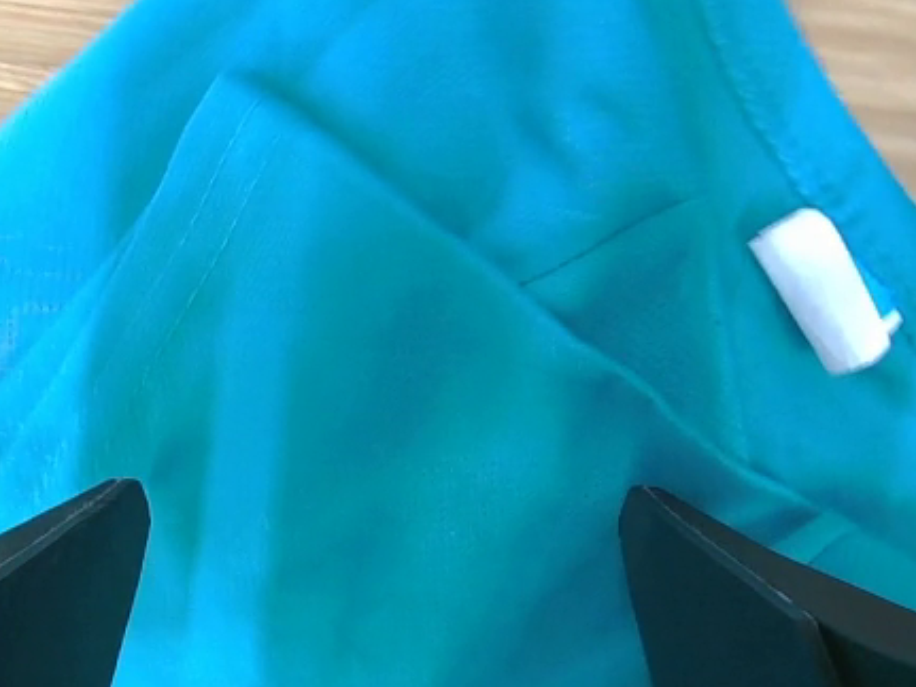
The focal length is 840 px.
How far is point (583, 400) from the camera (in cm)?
14.6
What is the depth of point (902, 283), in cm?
13.6
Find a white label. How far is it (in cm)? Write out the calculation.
Location: (819, 290)
Endpoints: (787, 216), (879, 362)
Size in pixels = sqrt((879 - 787)**2 + (362 - 216)**2) = 173 px
Real size ~ 2.8 cm
Distance = focal length * real size / size in pixels = 840 * 2.8 / 173 = 13.6 cm
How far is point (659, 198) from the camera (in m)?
0.140
